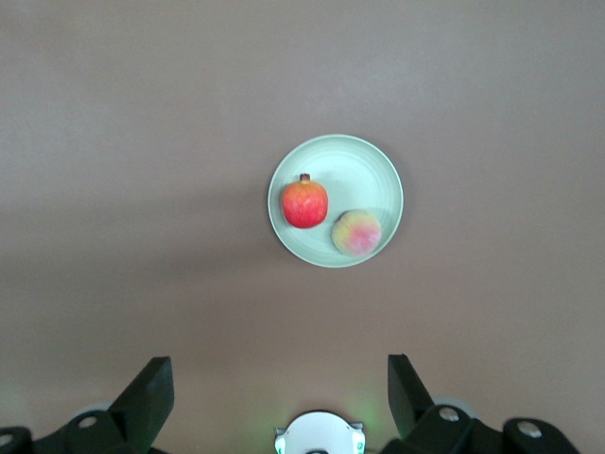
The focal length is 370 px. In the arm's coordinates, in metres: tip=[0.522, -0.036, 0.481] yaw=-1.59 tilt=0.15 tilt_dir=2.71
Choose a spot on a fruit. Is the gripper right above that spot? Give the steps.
Fruit: at (305, 196)
Spot straight below the gripper: (310, 201)
Error right in the image ~ -0.007 m
Error up in the image ~ 0.008 m
Image right, in the arm's axes = (cos(yaw), sin(yaw)) = (cos(-1.59), sin(-1.59)) = (-0.019, -1.000)
Image up, in the arm's axes = (-sin(yaw), cos(yaw)) = (1.000, -0.019)
Move = error right * image right + error up * image up = -0.007 * (-0.019, -1.000) + 0.008 * (1.000, -0.019) = (0.008, 0.007) m
Goal = tip + move = (0.522, -0.036) + (0.008, 0.007) = (0.530, -0.029) m
Length of the move = sqrt(0.008**2 + 0.007**2) = 0.011 m
Lined up (within 0.02 m)? 0.011 < 0.02, so yes
